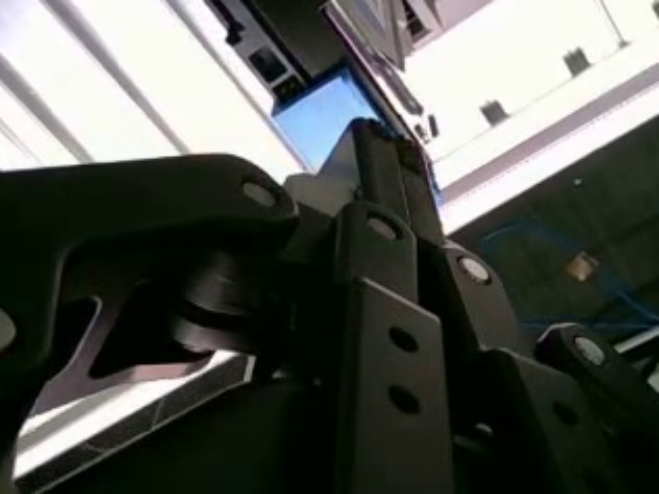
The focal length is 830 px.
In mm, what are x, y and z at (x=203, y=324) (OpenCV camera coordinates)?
(-17, 10, 113)

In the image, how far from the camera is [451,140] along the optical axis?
1.193 ft

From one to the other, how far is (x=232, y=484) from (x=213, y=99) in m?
0.293

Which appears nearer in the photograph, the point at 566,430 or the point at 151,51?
the point at 566,430

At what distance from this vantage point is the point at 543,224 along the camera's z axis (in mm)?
1326

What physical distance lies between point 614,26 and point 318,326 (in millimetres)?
280

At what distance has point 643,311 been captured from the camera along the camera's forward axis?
1406mm

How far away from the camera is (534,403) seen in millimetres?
92

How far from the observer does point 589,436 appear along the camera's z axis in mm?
91

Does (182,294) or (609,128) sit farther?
(609,128)

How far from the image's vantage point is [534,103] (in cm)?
35.3

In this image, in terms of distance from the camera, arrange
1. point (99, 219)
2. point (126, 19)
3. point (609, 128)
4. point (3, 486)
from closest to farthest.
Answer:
1. point (3, 486)
2. point (99, 219)
3. point (126, 19)
4. point (609, 128)

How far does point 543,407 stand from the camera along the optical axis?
3.63 inches

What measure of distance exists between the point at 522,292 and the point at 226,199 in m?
1.338

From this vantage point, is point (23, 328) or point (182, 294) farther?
point (182, 294)

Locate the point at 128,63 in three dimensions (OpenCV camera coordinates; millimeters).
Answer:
(-85, -77, 343)

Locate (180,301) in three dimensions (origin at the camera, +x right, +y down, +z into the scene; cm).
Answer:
(-2.0, 0.7, 11.3)

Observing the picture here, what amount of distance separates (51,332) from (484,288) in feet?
0.213

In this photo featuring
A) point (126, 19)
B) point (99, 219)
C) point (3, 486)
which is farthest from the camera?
point (126, 19)

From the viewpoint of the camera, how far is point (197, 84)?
349mm

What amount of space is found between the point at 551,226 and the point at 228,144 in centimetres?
104.4

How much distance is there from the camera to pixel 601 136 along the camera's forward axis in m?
0.361
